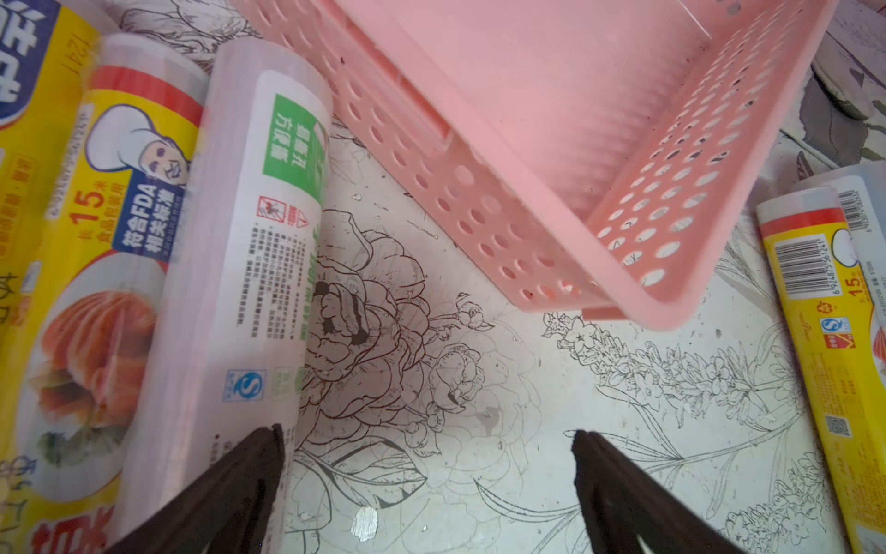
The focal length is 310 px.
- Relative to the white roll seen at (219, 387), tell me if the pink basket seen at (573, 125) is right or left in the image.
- Right
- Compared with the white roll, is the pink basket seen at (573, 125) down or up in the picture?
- Up
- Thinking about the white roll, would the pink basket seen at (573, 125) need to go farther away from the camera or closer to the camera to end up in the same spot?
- Closer
